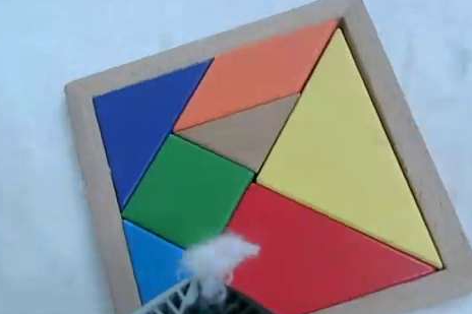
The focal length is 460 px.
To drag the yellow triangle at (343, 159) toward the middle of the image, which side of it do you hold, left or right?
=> left
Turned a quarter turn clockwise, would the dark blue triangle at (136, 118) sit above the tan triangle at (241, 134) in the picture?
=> yes
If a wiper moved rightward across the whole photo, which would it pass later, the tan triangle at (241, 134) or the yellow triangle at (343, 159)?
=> the yellow triangle
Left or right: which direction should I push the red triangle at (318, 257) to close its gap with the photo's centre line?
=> left
